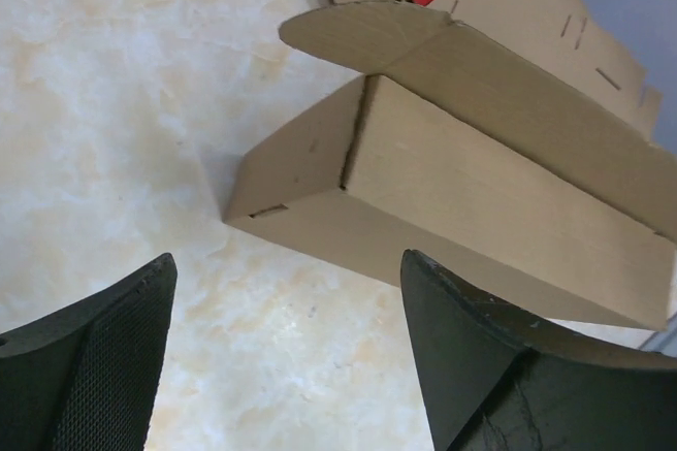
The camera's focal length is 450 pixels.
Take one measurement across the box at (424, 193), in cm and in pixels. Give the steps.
Real span ≈ 28.2 cm
Opposite edges: (268, 137), (670, 282)
Span in pixels = √((670 - 268)² + (282 - 137)²) = 427 px
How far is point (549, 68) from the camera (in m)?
0.550
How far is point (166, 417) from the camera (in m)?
0.318
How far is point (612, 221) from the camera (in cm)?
27.1
